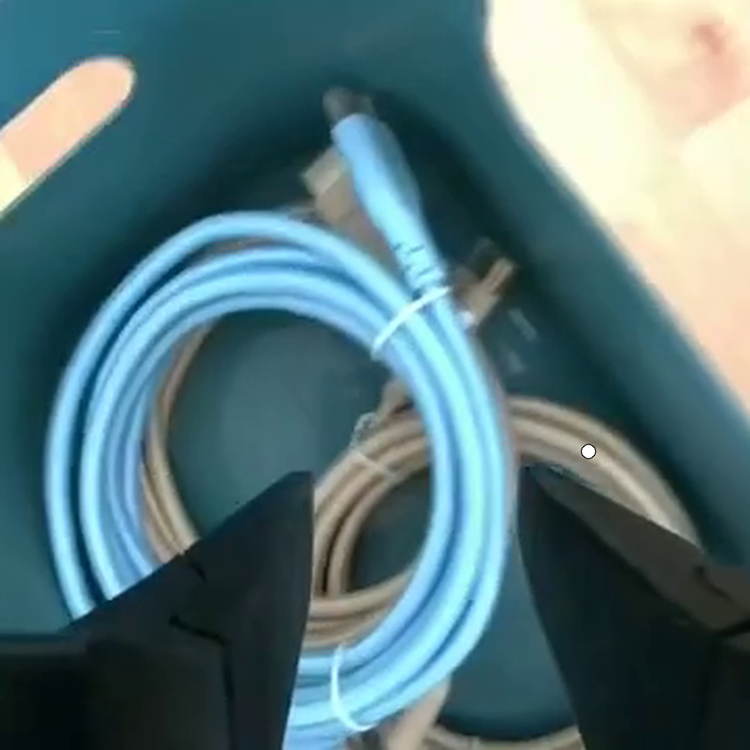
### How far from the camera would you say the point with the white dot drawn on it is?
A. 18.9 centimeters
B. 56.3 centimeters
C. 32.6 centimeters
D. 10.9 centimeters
A.

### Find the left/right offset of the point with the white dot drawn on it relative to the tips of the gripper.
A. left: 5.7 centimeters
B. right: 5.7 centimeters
B.

